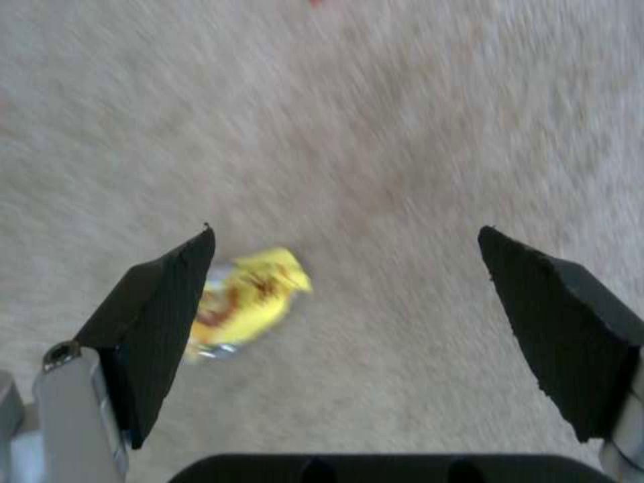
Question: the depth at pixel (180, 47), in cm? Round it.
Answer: 25

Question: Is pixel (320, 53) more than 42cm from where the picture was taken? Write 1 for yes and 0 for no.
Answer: 0

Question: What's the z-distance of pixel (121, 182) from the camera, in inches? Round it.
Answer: 10

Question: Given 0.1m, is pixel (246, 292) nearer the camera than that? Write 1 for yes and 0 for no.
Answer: 0

